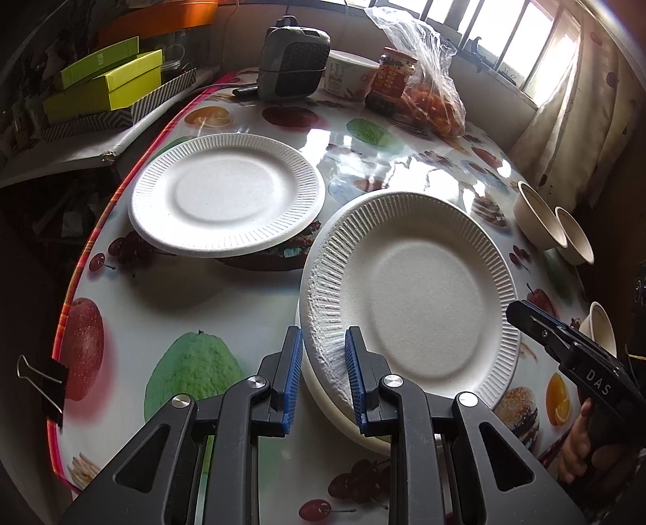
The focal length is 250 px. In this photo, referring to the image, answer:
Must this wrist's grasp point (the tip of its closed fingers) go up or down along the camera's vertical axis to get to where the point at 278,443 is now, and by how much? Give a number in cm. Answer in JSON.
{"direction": "down", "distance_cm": 6.5}

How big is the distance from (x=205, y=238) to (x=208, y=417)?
12.6 cm

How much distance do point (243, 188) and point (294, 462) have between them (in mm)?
214

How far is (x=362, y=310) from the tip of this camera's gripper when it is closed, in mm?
30

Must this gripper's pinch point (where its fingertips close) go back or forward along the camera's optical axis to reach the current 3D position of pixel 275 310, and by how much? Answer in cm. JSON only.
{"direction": "forward", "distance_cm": 3.1}

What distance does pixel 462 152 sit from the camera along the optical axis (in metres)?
0.399

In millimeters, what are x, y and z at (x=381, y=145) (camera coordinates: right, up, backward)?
(84, 176, -309)

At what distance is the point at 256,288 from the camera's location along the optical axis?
0.167 metres

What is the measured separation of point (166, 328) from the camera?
138mm

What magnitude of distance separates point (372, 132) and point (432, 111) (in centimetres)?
19.0

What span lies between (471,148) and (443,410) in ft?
1.896

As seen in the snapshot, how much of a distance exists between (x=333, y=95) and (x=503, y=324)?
47.6 centimetres

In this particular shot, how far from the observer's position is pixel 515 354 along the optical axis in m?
0.135

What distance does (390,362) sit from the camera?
0.443ft

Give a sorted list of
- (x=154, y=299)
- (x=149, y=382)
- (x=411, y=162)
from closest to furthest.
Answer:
(x=149, y=382), (x=154, y=299), (x=411, y=162)

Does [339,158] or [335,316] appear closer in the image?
[335,316]

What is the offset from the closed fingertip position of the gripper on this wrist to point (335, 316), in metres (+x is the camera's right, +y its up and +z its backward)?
(0.008, 0.011, -0.002)

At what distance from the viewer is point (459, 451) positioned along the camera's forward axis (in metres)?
0.050

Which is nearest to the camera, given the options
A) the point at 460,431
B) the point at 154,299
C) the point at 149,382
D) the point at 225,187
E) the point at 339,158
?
the point at 460,431

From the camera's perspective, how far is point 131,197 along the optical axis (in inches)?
6.16

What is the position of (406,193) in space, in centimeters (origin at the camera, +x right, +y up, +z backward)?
(6.2, 5.7, -16.7)

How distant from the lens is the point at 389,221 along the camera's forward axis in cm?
16.5

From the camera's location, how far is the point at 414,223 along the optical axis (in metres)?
0.172

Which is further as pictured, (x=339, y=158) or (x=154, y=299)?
(x=339, y=158)

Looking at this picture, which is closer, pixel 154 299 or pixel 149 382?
pixel 149 382

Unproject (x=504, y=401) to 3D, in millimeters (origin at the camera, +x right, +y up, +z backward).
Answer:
(163, -115, -153)

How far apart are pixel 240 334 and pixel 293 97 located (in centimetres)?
37.2
